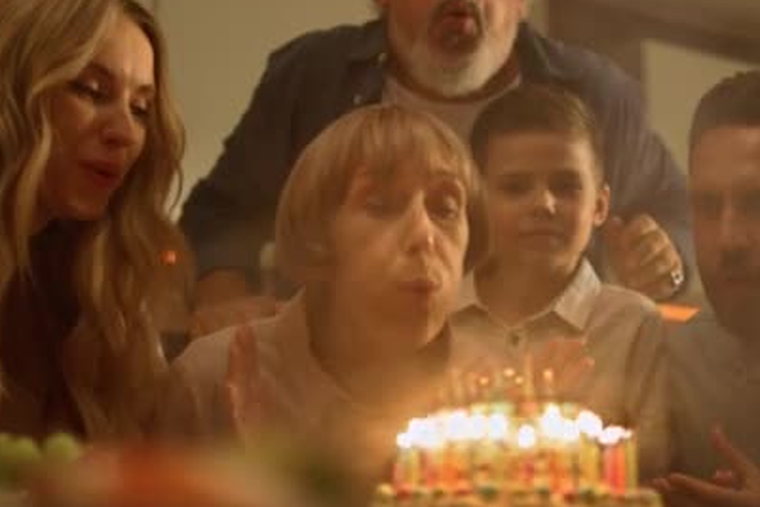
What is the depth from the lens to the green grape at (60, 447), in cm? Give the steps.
Opposite edges: (41, 447), (84, 447)
Real span parallel to the image plane ~ 2.9 cm
Span in pixels = 84 - 41 = 43 px
Focal length ~ 1340 px
Depth = focal length * real span / span in pixels = 1340 * 2.9 / 43 = 90.4 cm
